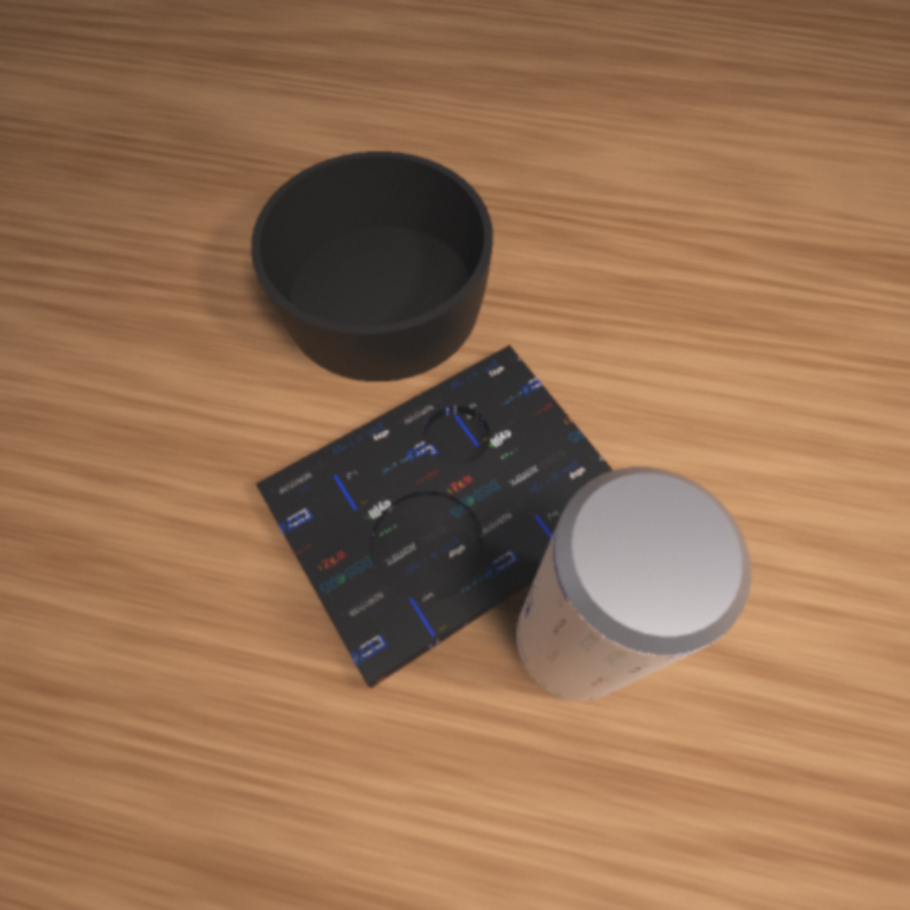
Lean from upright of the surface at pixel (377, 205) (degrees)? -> 7 degrees
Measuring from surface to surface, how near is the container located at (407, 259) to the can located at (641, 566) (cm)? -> 13 cm
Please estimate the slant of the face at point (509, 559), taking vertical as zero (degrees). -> 90 degrees
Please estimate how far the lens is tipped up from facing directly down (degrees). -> 26 degrees
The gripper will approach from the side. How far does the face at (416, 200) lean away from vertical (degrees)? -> 6 degrees
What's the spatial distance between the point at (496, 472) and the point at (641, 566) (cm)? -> 15 cm
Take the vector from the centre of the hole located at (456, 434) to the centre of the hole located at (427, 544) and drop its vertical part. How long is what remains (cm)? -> 6 cm
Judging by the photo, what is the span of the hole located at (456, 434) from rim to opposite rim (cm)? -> 3 cm
